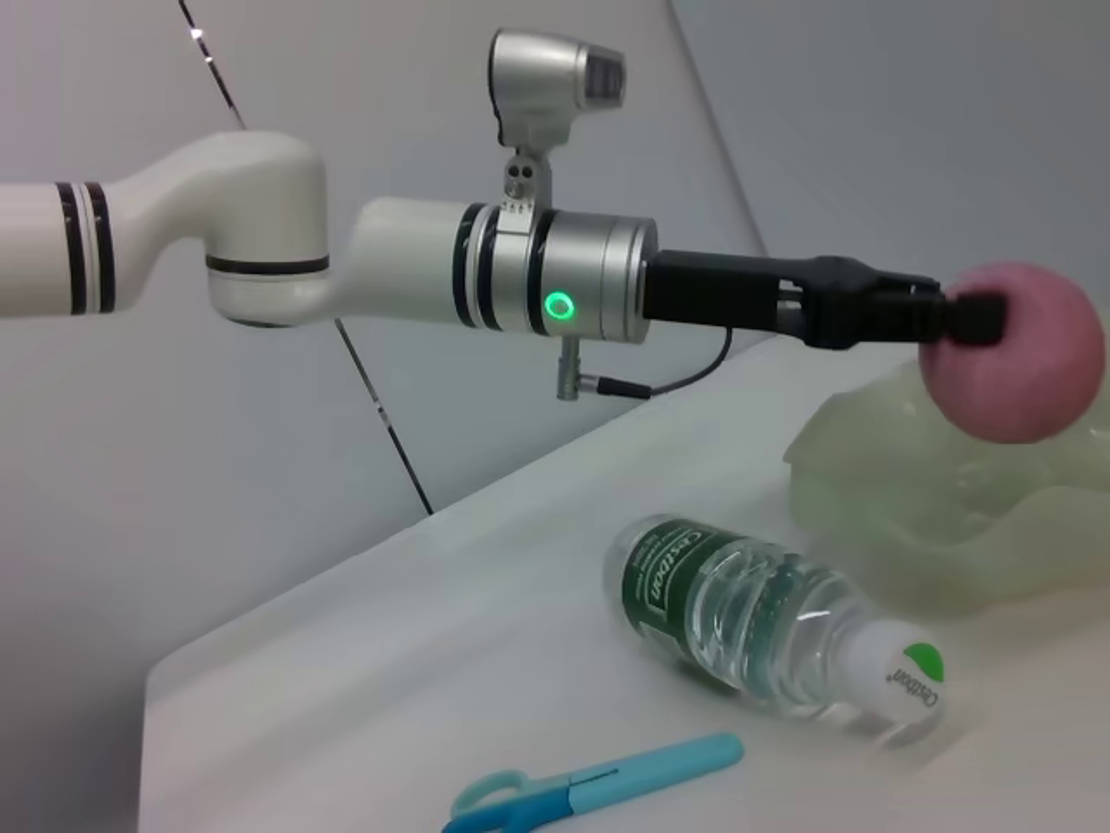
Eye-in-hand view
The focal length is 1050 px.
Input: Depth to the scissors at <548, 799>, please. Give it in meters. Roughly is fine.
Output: 0.41 m from the camera.
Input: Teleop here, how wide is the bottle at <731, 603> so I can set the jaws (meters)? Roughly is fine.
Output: The bottle at <731, 603>: about 0.06 m.
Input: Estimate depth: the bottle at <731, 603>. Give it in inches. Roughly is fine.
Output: The depth is 16 in.
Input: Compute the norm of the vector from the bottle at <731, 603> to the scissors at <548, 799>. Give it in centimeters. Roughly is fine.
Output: About 10 cm.
